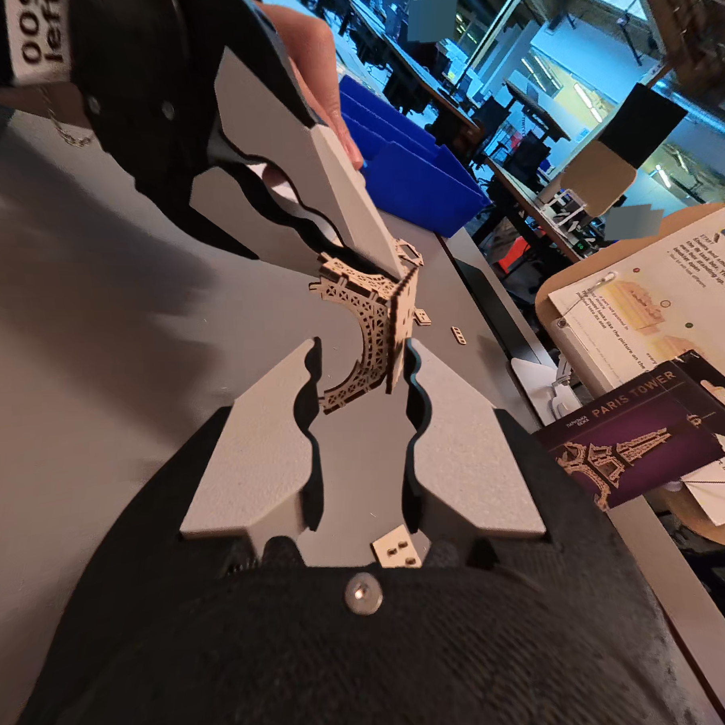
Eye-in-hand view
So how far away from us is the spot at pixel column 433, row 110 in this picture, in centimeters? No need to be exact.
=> approximately 365 centimeters
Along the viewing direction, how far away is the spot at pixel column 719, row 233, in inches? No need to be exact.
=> approximately 15 inches
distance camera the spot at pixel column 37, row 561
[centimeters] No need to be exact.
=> approximately 13 centimeters
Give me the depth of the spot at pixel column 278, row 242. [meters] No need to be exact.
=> approximately 0.14 meters
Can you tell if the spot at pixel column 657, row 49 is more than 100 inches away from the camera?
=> yes
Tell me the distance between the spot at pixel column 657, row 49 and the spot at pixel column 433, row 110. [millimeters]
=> approximately 4396 millimeters
